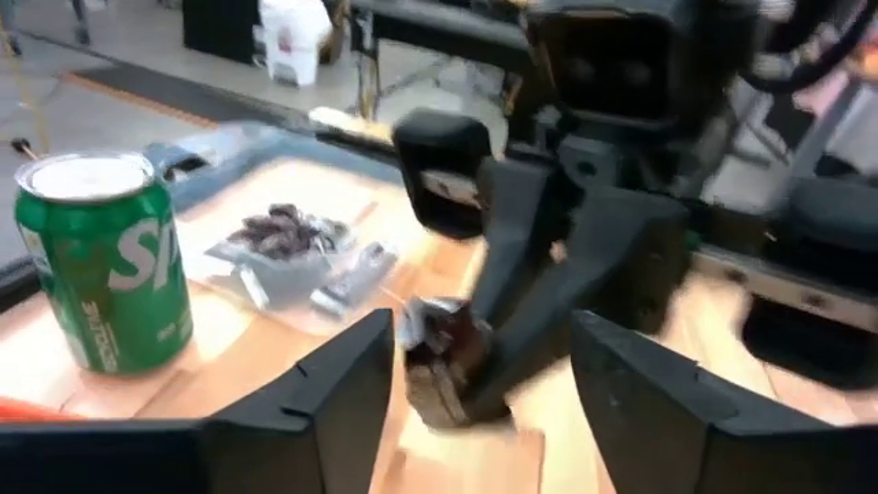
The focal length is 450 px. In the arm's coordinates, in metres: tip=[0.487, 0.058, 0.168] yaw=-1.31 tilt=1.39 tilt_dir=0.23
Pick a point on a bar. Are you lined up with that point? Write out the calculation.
Bar: at (442, 334)
Where the gripper would land if it went straight down: (476, 355)
Offset right in the image ≈ -0.010 m
Offset up in the image ≈ -0.002 m
Image right, in the arm's axes = (cos(yaw), sin(yaw)) = (cos(-1.31), sin(-1.31)) = (0.258, -0.966)
Image up, in the arm's axes = (-sin(yaw), cos(yaw)) = (0.966, 0.258)
Move = offset right · image right + offset up · image up = -0.010 · (0.258, -0.966) + (-0.002) · (0.966, 0.258) = (-0.005, 0.009) m
Goal = tip + move = (0.487, 0.058) + (-0.005, 0.009) = (0.482, 0.067) m
Distance to move = √((-0.005)² + 0.009²) = 0.010 m
Lined up (within 0.02 m)? 0.010 < 0.02, so yes
